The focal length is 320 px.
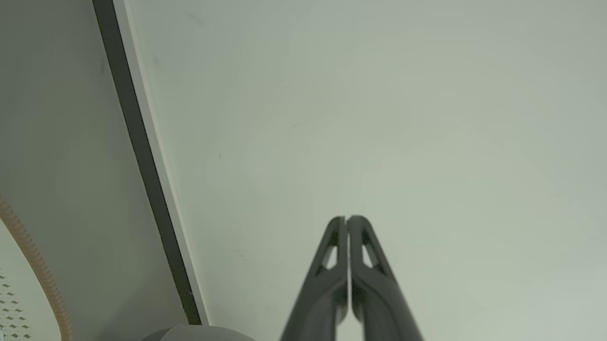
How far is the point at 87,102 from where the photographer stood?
0.664m

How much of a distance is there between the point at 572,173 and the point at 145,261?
3.395ft

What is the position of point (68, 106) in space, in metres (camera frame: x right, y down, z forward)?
(-0.416, -0.113, 0.625)

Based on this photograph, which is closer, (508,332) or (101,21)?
(101,21)

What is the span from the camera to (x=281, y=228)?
0.830 meters

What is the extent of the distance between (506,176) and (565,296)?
0.440 m

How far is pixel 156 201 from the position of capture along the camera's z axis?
0.842 meters

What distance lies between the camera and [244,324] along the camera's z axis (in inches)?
39.11

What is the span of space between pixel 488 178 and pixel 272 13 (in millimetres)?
573

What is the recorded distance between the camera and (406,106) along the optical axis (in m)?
0.666

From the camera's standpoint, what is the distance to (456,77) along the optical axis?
62.9 cm

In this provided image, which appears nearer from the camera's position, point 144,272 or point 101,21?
point 101,21

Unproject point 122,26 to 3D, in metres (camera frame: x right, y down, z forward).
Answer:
(-0.347, -0.278, 0.681)

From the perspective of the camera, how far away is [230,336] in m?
0.699

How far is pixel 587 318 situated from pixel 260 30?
115.1 centimetres

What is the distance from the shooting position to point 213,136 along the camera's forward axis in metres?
0.756

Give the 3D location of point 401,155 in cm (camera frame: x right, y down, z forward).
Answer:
(22.1, -3.5, 70.8)

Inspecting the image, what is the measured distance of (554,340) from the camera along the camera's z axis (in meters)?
0.848

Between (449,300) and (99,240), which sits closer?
(99,240)

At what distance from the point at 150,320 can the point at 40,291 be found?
0.503 metres

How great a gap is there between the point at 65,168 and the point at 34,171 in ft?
0.194
